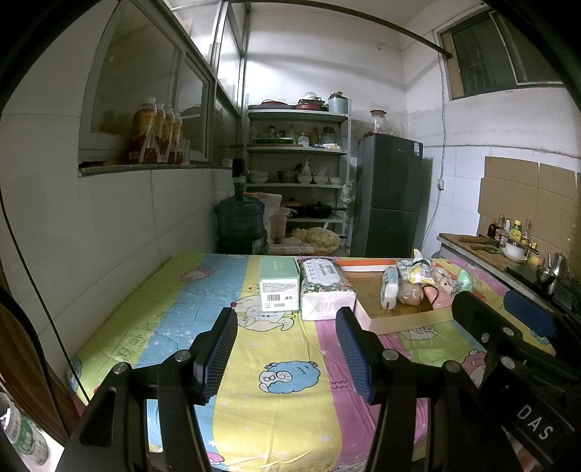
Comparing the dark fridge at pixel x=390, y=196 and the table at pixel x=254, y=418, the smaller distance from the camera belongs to the table.
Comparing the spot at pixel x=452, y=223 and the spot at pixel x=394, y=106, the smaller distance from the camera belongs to the spot at pixel x=452, y=223.
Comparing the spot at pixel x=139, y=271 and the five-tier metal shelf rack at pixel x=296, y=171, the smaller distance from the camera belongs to the spot at pixel x=139, y=271.
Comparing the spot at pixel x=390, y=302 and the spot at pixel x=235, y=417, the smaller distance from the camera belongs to the spot at pixel x=235, y=417.
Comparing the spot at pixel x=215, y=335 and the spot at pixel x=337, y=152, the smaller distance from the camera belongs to the spot at pixel x=215, y=335.
